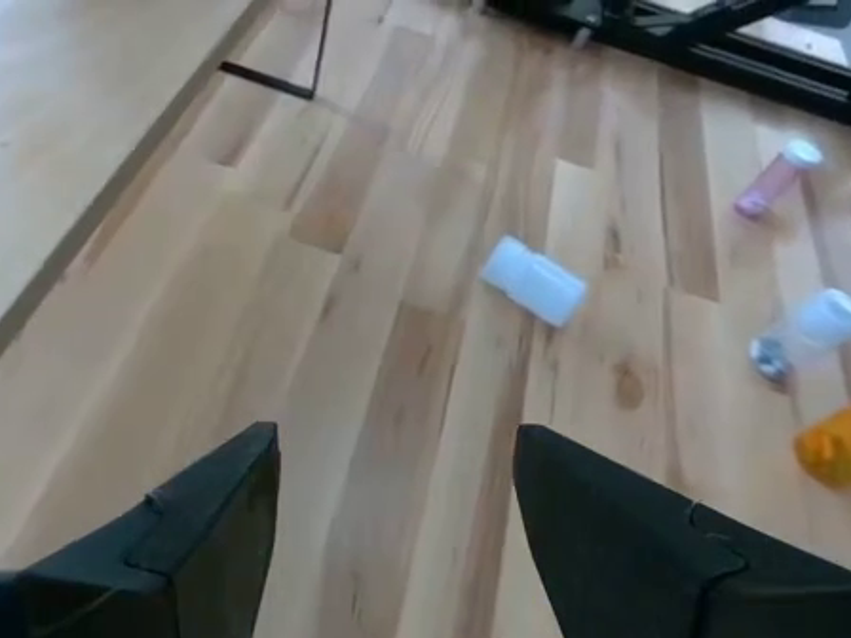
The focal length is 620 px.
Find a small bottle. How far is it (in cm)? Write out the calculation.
Location: (825, 321)
Endpoints: (792, 314), (820, 355)
Span in pixels = sqrt((820 - 792)^2 + (355 - 314)^2) = 50 px
Physical span ≈ 3.1 cm
Distance from the camera = focal length * physical span / span in pixels = 620 * 3.1 / 50 = 38.4 cm
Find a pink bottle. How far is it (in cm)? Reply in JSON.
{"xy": [798, 158], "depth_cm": 44.9}
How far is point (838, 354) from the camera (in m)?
0.432
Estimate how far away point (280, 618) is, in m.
0.279
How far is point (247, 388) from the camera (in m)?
0.336
